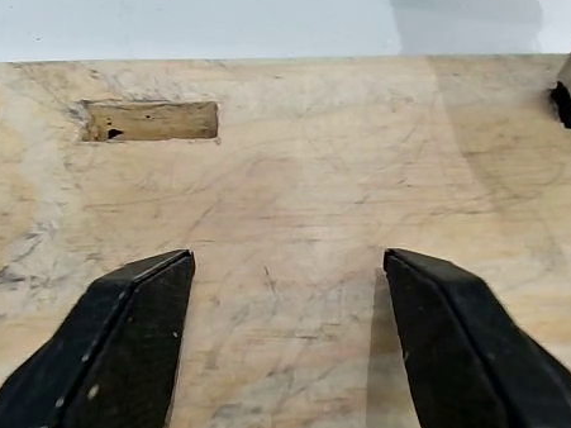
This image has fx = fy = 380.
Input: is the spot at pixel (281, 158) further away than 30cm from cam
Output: Nope.
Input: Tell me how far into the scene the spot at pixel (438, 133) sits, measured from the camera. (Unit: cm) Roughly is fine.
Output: 12cm, roughly.
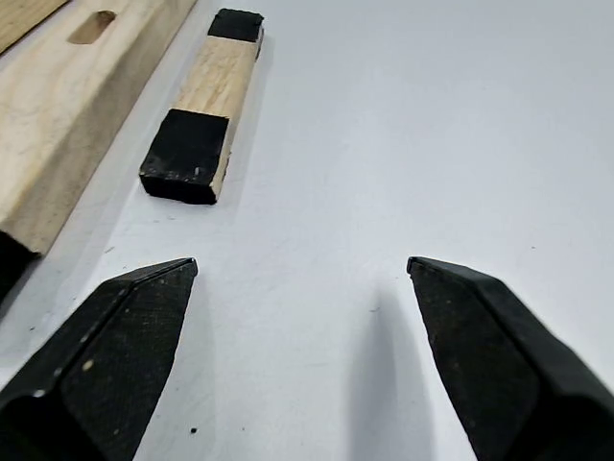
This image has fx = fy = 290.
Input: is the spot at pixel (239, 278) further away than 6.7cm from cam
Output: Yep.
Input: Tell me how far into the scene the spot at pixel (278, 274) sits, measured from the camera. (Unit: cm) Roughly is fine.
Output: 12cm, roughly.
